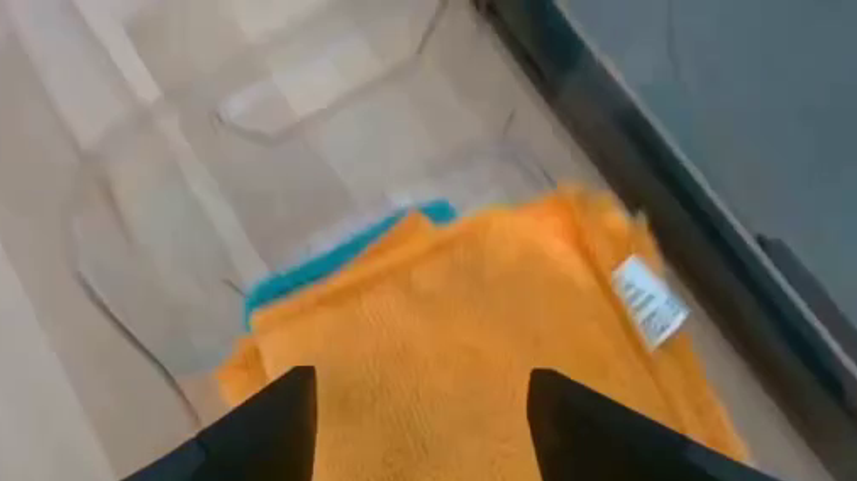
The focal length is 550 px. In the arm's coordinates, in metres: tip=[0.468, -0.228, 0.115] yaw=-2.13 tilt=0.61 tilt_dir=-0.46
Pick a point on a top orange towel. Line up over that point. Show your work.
Top orange towel: at (483, 354)
Spot straight below the gripper: (434, 407)
Gap right in the image ~ 0.012 m
Gap up in the image ~ 0.012 m
Image right, in the arm's axes = (cos(yaw), sin(yaw)) = (cos(-2.13), sin(-2.13)) = (-0.531, -0.848)
Image up, in the arm's axes = (-sin(yaw), cos(yaw)) = (0.848, -0.531)
Move = gap right * image right + gap up * image up = 0.012 * (-0.531, -0.848) + 0.012 * (0.848, -0.531) = (0.004, -0.017) m
Goal = tip + move = (0.468, -0.228) + (0.004, -0.017) = (0.472, -0.245) m
Length of the move = sqrt(0.004**2 + (-0.017)**2) = 0.017 m
Lined up before the move (within 0.02 m)? 0.017 < 0.02, so yes
